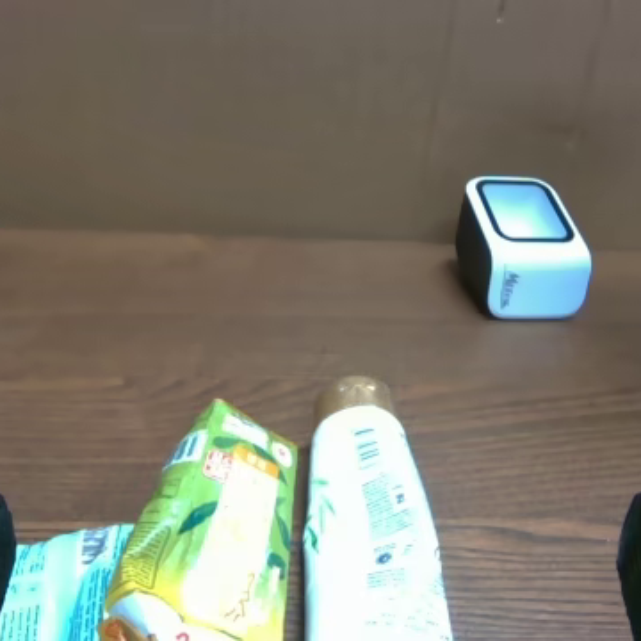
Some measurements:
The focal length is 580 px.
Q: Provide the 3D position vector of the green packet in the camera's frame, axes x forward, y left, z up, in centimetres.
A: 22.2, 4.1, -10.2
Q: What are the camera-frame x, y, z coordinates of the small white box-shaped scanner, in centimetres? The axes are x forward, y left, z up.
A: 47.9, -17.8, 6.3
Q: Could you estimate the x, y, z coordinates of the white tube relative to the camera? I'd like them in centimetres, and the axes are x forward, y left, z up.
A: 23.6, -2.7, -10.2
